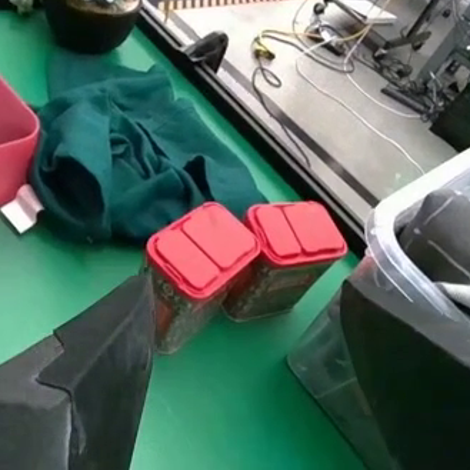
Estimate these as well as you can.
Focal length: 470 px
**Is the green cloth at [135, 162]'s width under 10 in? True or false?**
True

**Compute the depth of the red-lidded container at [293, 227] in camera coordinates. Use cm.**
30.9 cm

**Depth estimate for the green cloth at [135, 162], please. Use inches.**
14.5 in

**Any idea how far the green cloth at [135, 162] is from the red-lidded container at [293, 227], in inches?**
5.4 in

